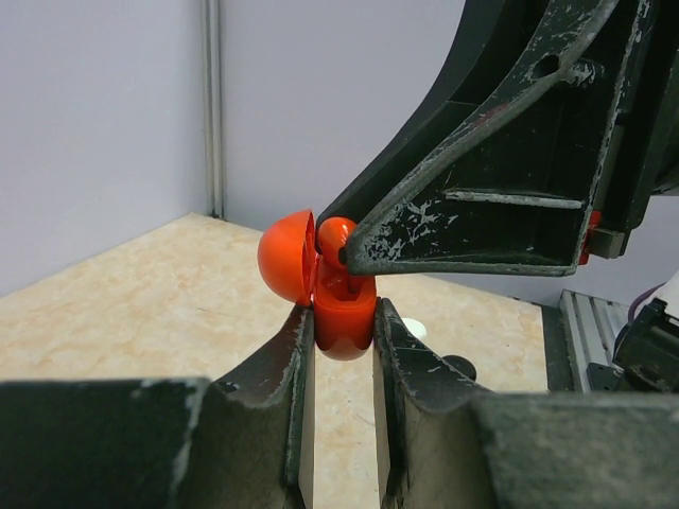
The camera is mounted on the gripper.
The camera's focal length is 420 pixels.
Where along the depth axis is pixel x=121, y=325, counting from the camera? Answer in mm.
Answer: 529
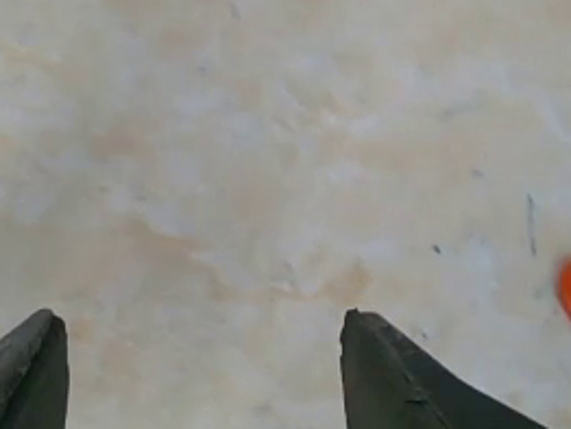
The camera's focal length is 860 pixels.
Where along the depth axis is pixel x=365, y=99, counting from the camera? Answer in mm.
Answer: 358
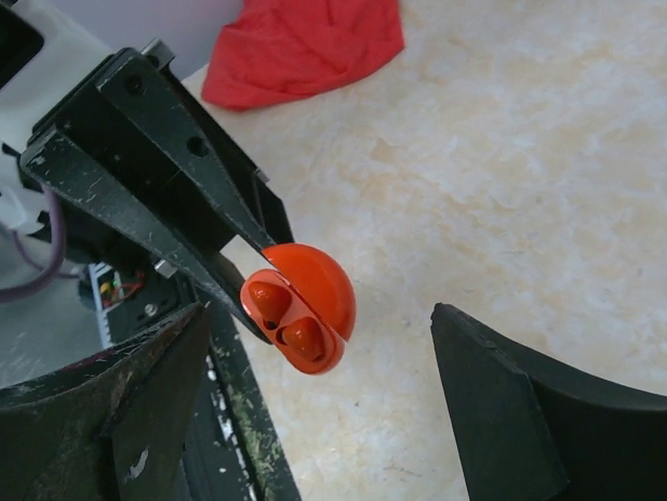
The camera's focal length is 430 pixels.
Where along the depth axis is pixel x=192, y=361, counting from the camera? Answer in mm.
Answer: 129
